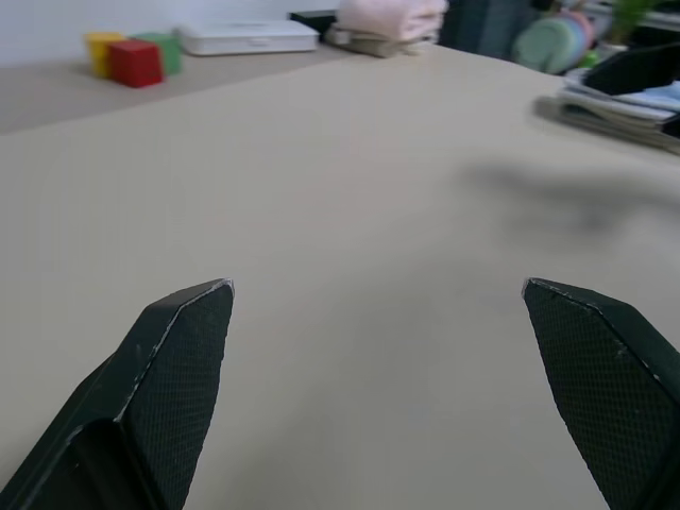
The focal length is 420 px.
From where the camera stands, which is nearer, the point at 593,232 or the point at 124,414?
the point at 124,414

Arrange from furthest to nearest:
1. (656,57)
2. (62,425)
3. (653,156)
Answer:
(653,156) → (656,57) → (62,425)

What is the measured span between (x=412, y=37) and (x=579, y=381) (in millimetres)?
707

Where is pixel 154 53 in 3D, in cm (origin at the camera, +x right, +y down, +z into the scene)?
(-20.5, -22.6, 45.9)

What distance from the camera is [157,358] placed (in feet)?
0.211

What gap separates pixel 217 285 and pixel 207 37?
0.589m

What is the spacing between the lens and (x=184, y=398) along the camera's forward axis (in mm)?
71

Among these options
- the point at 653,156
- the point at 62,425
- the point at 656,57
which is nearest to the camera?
the point at 62,425

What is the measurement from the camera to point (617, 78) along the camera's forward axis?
0.286 metres

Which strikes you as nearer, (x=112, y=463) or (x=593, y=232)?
(x=112, y=463)

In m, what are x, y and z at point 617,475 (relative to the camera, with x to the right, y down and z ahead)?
(0.045, 0.035, 0.067)

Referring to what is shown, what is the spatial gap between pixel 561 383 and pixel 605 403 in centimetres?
1.4

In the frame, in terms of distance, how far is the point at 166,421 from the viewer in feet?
0.215

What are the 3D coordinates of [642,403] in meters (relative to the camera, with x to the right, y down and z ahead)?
(0.046, 0.022, 0.063)

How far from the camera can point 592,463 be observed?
74mm

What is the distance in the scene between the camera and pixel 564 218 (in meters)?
0.287

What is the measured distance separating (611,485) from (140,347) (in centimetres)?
7.9

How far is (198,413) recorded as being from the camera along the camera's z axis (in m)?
0.076

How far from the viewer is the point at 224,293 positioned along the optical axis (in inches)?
3.74

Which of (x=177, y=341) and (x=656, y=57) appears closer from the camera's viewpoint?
(x=177, y=341)

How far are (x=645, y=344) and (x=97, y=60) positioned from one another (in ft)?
1.847

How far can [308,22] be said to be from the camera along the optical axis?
27.53 inches

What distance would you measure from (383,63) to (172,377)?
26.30 inches
